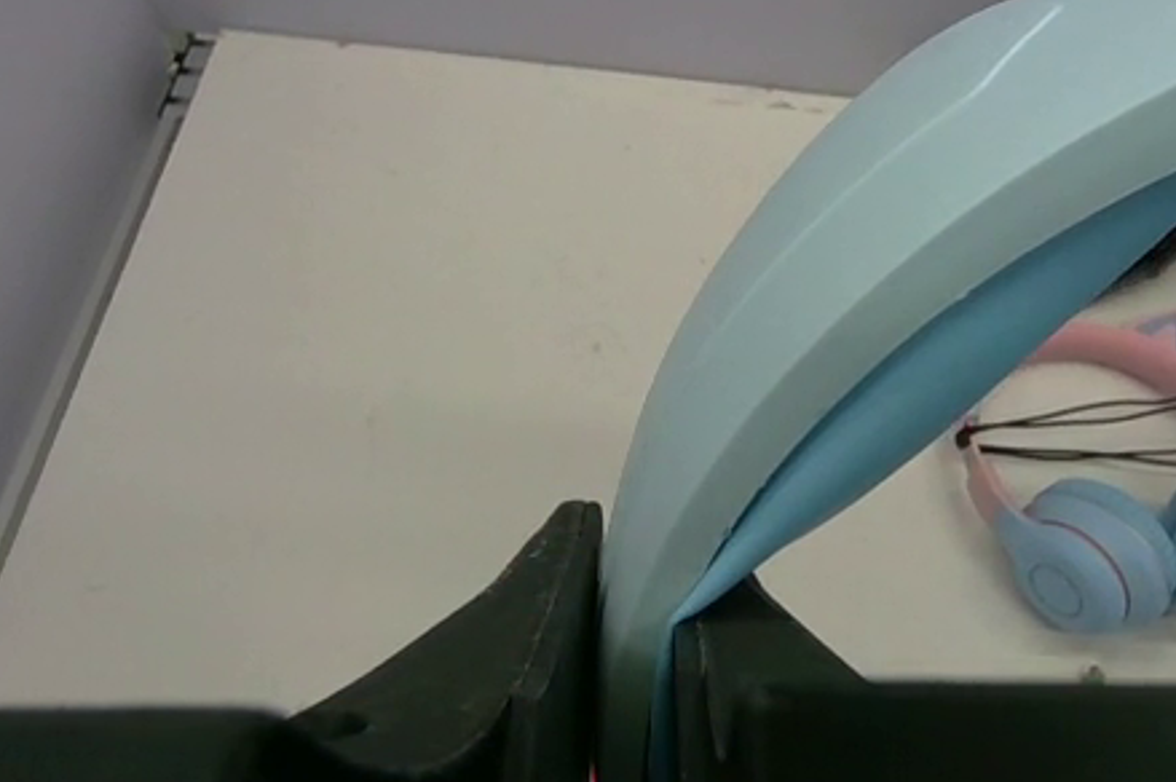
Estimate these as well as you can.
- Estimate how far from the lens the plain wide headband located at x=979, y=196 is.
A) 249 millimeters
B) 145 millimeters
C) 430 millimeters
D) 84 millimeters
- D
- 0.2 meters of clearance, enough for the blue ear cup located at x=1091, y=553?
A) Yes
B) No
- A
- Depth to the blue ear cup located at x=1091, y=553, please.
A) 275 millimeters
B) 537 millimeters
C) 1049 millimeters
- B
